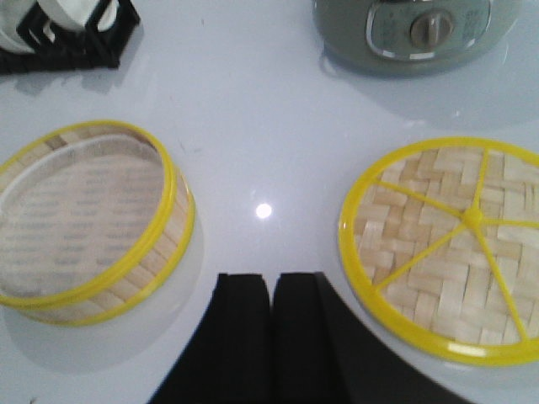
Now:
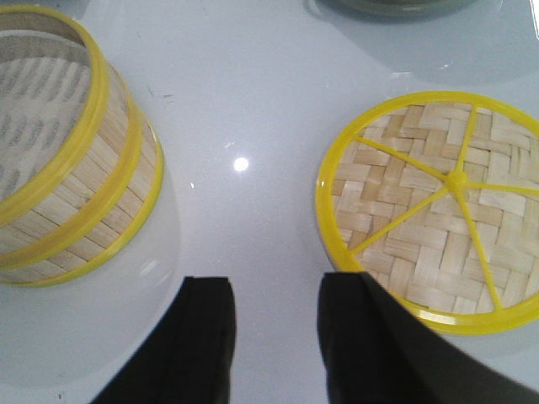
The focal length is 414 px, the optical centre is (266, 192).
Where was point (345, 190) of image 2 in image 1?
[367, 230]
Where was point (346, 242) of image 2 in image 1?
[370, 278]
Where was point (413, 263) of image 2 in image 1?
[437, 296]
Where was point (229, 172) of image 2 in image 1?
[255, 216]
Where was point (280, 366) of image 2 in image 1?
hidden
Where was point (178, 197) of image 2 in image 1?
[208, 240]
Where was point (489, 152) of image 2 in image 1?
[503, 191]
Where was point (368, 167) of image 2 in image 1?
[387, 208]
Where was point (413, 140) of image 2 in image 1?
[429, 181]
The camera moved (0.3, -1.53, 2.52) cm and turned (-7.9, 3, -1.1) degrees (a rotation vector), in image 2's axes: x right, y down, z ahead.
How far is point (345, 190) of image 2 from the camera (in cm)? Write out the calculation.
Match in image 1: (367, 230)
Lens distortion: small
With the camera's turn undone = (367, 230) rotated by (7.9, -3, 1.1) degrees = (344, 174)
Parallax in y = 174 − 190 = -16 px
Pixels from centre = 174 − 192 = -18 px
Depth = (focal length × move down − pixels from centre × move ahead) / parallax = (414 × (-1.53) − (-18) × 2.52) / (-16) = (-633.42 − (-45.36)) / (-16) = -588.06 / (-16) = 36.8 cm
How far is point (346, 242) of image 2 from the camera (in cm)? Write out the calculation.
Match in image 1: (370, 278)
Lens distortion: small
With the camera's turn undone = (370, 278) rotated by (7.9, -3, 1.1) degrees = (344, 221)
Parallax in y = 221 − 242 = -21 px
Pixels from centre = 221 − 192 = 29 px
Depth = (focal length × move down − pixels from centre × move ahead) / parallax = (414 × (-1.53) − 29 × 2.52) / (-21) = (-633.42 − 73.08) / (-21) = -706.5 / (-21) = 33.6 cm
